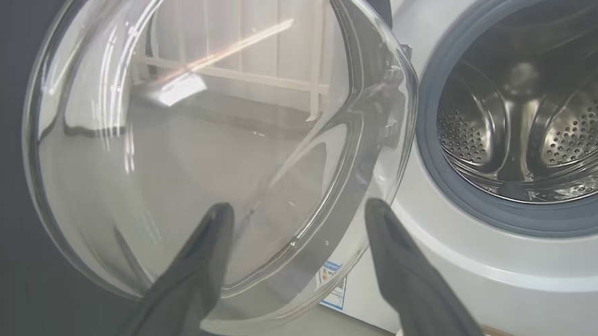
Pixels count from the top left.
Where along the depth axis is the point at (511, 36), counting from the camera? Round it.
66 centimeters
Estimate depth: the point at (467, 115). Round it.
76 centimeters
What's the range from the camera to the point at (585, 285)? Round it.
43 centimeters
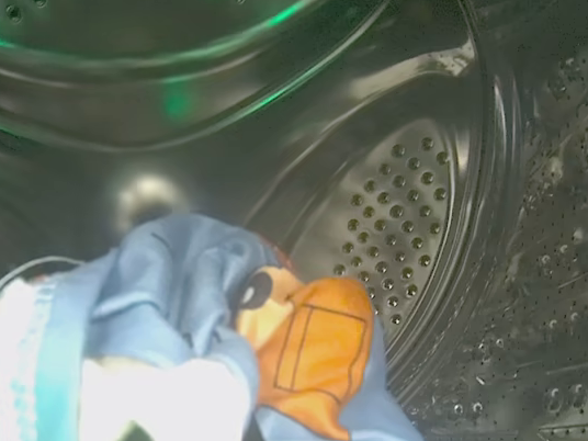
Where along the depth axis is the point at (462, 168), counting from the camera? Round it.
42 centimeters
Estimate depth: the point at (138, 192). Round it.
37 centimeters
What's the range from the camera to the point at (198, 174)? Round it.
37 centimeters
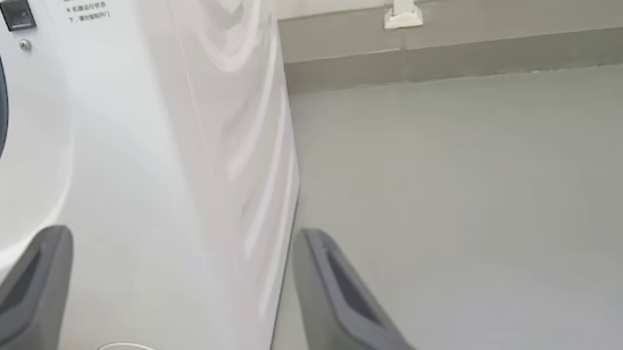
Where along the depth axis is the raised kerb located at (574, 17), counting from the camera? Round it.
118 centimeters
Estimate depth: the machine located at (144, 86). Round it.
36 centimeters
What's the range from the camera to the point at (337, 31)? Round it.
130 centimeters
